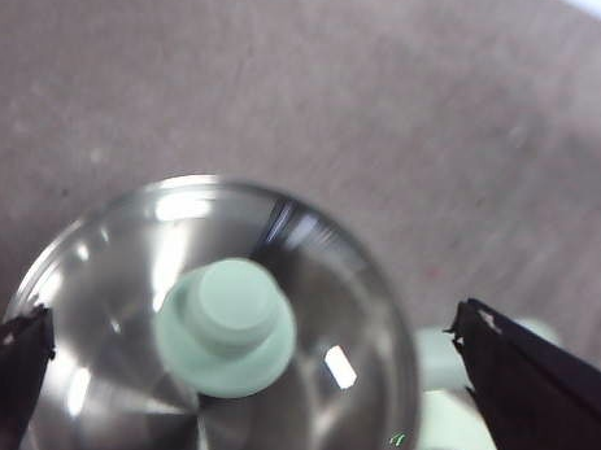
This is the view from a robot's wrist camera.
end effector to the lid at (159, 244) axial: 12.4 centimetres
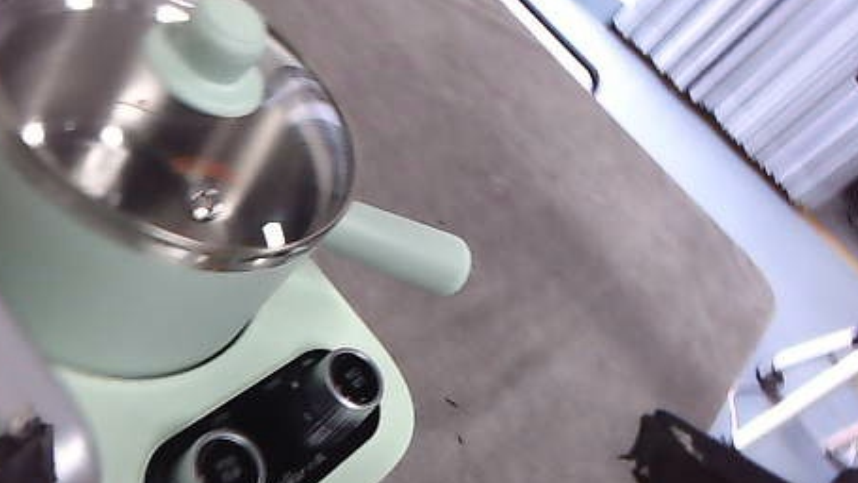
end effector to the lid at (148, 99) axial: 21.1 centimetres
